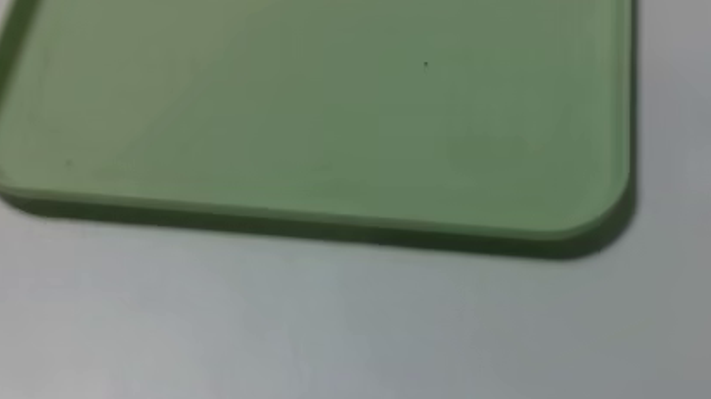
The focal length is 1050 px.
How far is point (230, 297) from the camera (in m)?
0.384
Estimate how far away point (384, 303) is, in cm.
38.2
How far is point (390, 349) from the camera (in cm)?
37.3
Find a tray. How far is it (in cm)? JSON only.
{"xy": [343, 33], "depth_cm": 44.6}
